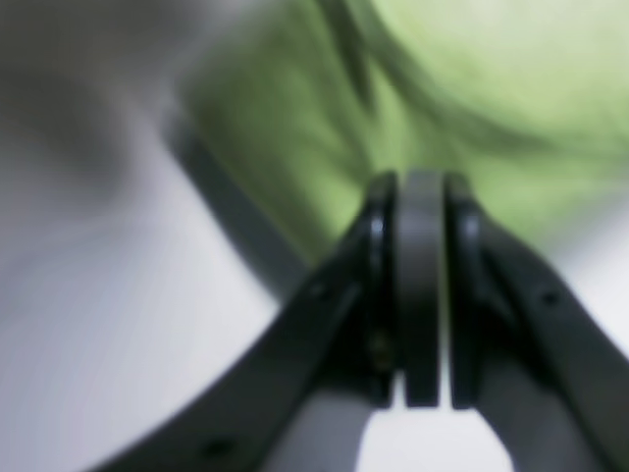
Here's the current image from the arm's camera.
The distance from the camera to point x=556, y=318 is 2.8in.
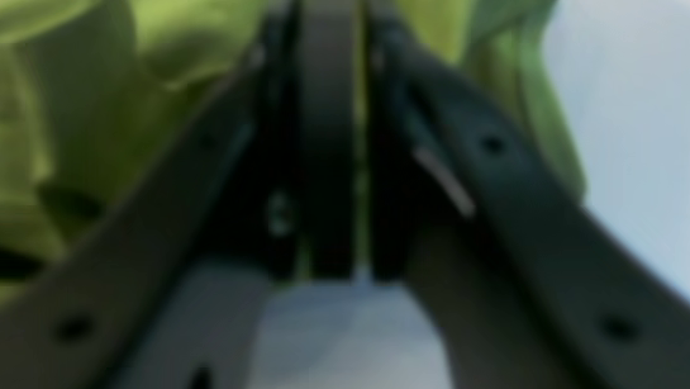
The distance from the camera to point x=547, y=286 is 2.5in.
